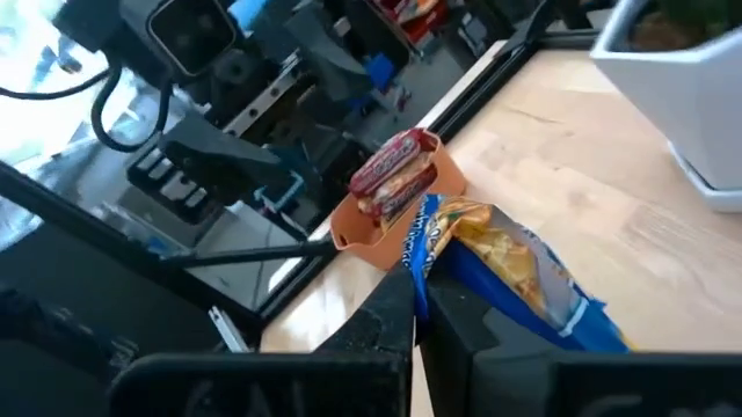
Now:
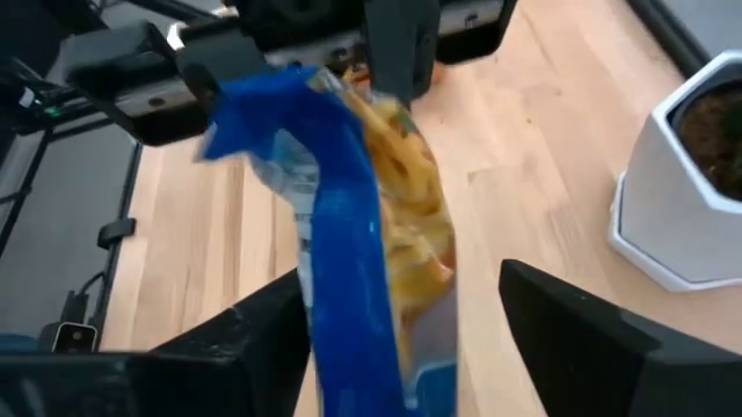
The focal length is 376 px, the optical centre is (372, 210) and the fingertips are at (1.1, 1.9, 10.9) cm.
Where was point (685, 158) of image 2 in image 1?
[647, 56]
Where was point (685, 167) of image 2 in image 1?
[651, 60]
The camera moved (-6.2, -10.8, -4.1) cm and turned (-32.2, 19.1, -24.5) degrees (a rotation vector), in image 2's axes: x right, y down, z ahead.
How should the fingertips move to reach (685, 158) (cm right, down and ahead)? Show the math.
Same point in image 1: (647, 56)
Lens distortion: small
Without the rotation = (647, 56) rotated by (32.2, -19.1, 24.5) degrees = (632, -64)
Shift in y = -64 - 158 = -222 px
Pixels from centre = -64 - 210 = -274 px
Depth = (focal length × move down - pixels from centre × move ahead) / shift = (376 × (-10.8) - (-274) × (-4.1)) / (-222) = (-4060.8 - 1123.4) / (-222) = -5184.2 / (-222) = 23.4 cm
Right of the camera ≈ 19.8 cm
Down from the camera ≈ -3.3 cm
From the fingertips = (right, down, depth) - fingertips = (19.8, -3.3, 23.4) - (1.1, 1.9, 10.9) = (18.7, -5.2, 12.5) cm
Between the fingers? no
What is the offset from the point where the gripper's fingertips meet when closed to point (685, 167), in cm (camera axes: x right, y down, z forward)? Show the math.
Same point in image 1: (651, 60)
Lens distortion: small
Without the rotation = (651, 60) rotated by (32.2, -19.1, 24.5) degrees = (631, -56)
Shift in y = -56 - 167 = -223 px
Pixels from centre = -56 - 210 = -266 px
Depth = (focal length × move down - pixels from centre × move ahead) / shift = (376 × (-10.8) - (-266) × (-4.1)) / (-223) = (-4060.8 - 1090.6) / (-223) = -5151.4 / (-223) = 23.1 cm
Right of the camera ≈ 19.5 cm
Down from the camera ≈ -2.7 cm
From the fingertips = (right, down, depth) - fingertips = (19.5, -2.7, 23.1) - (1.1, 1.9, 10.9) = (18.4, -4.6, 12.2) cm
Between the fingers? no
